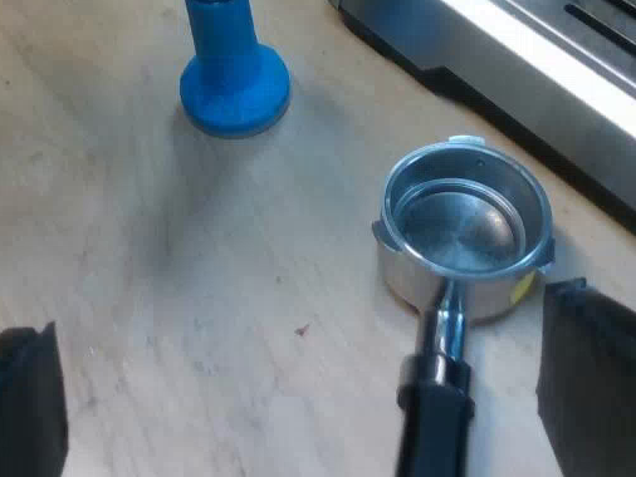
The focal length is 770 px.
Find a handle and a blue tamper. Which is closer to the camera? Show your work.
Handle: pixel (440, 411), depth ≈ 24.8 cm
Blue tamper: pixel (233, 87), depth ≈ 33.5 cm
Compare the depths: 24.8 < 33.5
Answer: handle
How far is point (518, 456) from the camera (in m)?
0.262
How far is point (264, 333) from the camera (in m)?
0.295
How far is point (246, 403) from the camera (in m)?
0.281
